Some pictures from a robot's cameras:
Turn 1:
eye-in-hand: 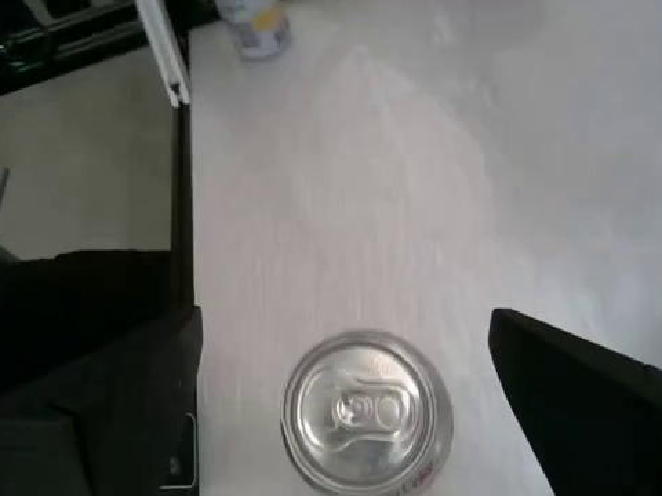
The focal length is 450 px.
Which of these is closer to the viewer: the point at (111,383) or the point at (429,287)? point at (111,383)
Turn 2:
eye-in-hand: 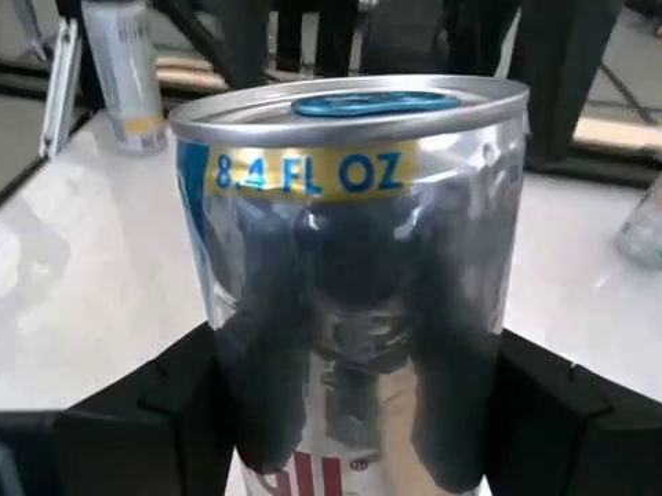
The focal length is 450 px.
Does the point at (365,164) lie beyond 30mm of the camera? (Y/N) Y
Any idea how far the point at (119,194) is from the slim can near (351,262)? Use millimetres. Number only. 452
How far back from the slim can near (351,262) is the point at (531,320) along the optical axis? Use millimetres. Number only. 330
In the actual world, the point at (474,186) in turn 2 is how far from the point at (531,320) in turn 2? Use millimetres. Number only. 370
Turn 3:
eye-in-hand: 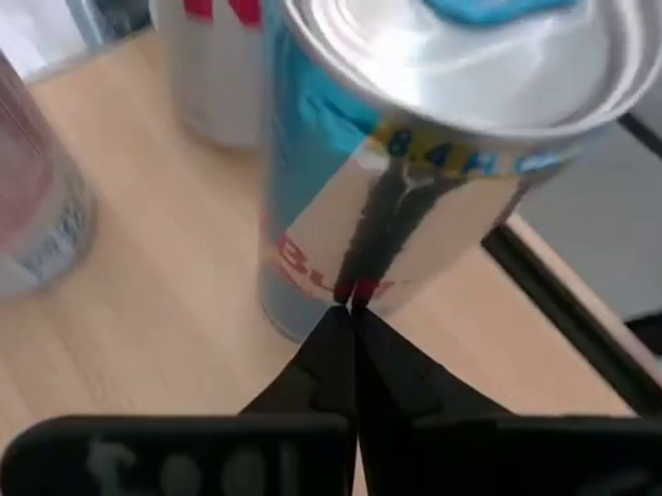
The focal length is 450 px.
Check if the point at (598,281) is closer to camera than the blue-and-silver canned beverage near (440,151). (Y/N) N
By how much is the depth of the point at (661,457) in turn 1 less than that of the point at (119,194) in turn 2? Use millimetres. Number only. 387
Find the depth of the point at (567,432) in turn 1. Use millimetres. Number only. 82
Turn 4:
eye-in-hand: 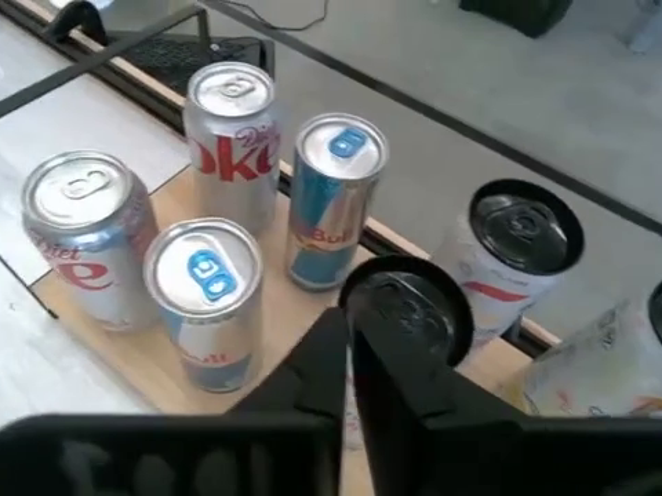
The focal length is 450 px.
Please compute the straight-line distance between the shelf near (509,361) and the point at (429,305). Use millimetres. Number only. 197
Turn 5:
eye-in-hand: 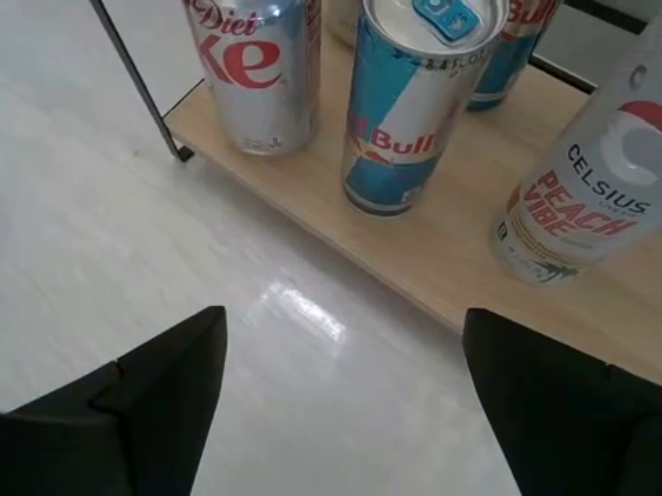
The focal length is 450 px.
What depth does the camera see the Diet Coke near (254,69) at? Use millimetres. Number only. 216
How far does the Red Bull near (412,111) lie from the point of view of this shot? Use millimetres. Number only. 182
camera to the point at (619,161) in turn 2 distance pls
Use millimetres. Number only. 574
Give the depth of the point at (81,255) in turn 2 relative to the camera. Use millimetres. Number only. 386
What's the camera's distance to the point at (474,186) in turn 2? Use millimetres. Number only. 62
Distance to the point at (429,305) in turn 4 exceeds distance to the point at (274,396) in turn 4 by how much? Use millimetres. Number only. 122
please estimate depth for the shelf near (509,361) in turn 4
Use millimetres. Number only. 345
